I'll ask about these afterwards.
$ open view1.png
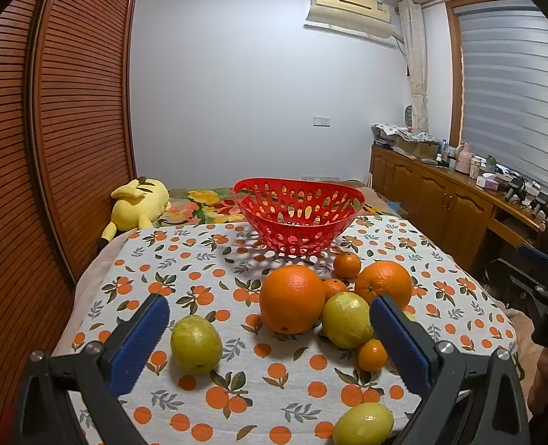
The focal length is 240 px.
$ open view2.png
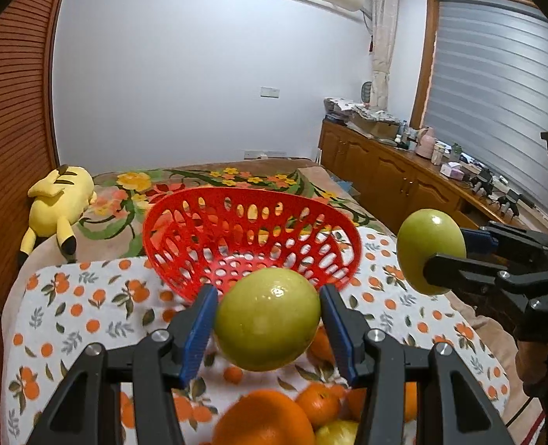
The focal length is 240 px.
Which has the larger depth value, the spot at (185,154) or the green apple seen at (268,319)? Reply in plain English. Looks like the spot at (185,154).
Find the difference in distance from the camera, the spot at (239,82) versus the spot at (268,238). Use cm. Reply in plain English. By about 137.2 centimeters.
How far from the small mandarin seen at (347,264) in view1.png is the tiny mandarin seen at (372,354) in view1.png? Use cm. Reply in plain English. Roughly 16.4 centimeters.
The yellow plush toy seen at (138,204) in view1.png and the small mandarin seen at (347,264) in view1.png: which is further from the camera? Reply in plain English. That would be the yellow plush toy.
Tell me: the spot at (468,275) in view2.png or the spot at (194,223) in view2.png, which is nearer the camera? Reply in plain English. The spot at (468,275) in view2.png is in front.
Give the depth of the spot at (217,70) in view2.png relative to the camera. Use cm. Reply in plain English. I'd say 161.3 centimeters.
